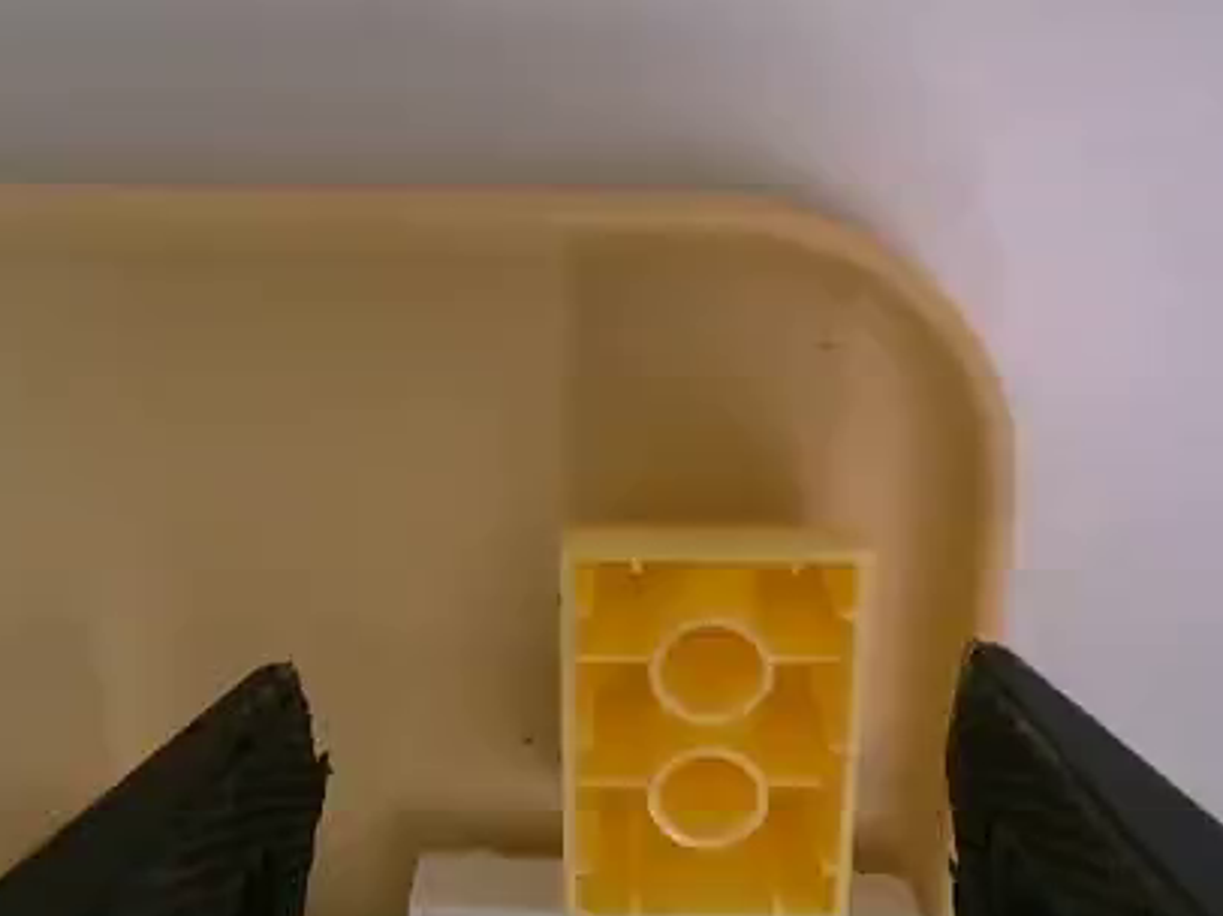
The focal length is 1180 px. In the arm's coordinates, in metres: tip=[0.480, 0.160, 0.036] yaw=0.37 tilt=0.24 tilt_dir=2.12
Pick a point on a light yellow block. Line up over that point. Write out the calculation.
Light yellow block: pixel (709, 640)
Spot straight below the gripper: (645, 529)
Offset right in the image ≈ 0.008 m
Offset up in the image ≈ -0.014 m
Image right, in the arm's axes = (cos(yaw), sin(yaw)) = (cos(0.37), sin(0.37)) = (0.932, 0.362)
Image up, in the arm's axes = (-sin(yaw), cos(yaw)) = (-0.362, 0.932)
Move = offset right × image right + offset up × image up = 0.008 × (0.932, 0.362) + (-0.014) × (-0.362, 0.932) = (0.013, -0.010) m
Target = tip + move = (0.480, 0.160) + (0.013, -0.010) = (0.493, 0.150) m
Length of the move = √(0.013² + (-0.010)²) = 0.016 m
Lined up already (within 0.02 m)? 0.016 < 0.02, so yes
